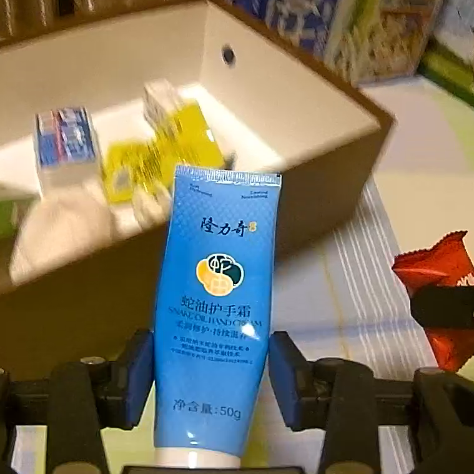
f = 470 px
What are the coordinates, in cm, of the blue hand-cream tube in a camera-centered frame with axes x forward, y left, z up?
15.9, -0.1, -2.7
